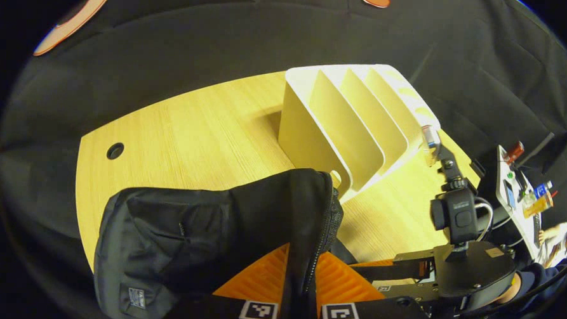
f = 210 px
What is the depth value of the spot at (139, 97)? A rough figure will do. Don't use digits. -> Forty-six centimetres.
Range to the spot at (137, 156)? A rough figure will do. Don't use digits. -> Forty-two centimetres.
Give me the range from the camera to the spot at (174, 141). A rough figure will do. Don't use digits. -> Forty-five centimetres.
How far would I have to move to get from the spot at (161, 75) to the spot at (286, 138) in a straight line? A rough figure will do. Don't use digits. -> Forty-one centimetres.
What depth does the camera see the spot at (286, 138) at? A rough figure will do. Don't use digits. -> Forty-three centimetres.
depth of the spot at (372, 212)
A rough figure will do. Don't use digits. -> Forty centimetres.
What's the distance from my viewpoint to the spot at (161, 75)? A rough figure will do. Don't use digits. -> Forty-five centimetres.
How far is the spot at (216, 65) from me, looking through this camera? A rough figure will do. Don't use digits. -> Fifty-two centimetres.
